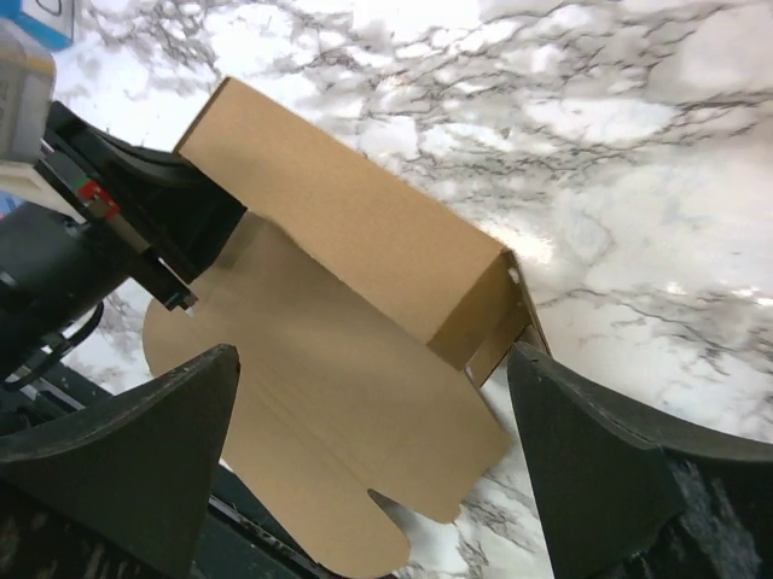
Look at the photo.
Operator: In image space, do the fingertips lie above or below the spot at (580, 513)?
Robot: above
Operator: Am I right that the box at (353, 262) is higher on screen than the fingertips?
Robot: yes
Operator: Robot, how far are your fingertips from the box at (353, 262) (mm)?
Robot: approx. 62 millimeters
